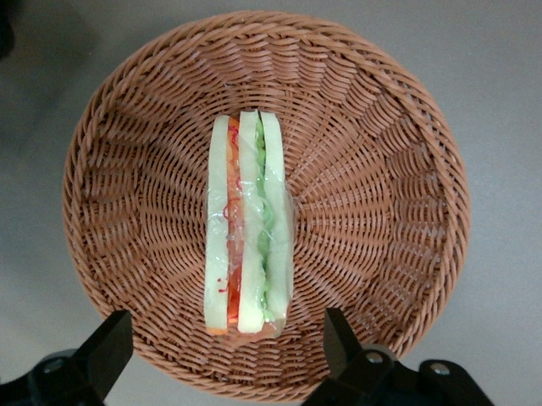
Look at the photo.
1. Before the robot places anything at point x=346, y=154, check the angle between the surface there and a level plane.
about 6°
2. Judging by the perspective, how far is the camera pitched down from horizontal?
about 75°
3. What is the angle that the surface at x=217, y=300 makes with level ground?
about 35°
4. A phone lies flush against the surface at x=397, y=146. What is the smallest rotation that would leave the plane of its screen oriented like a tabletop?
about 62°
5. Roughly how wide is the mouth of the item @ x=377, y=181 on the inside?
about 27.2 centimetres
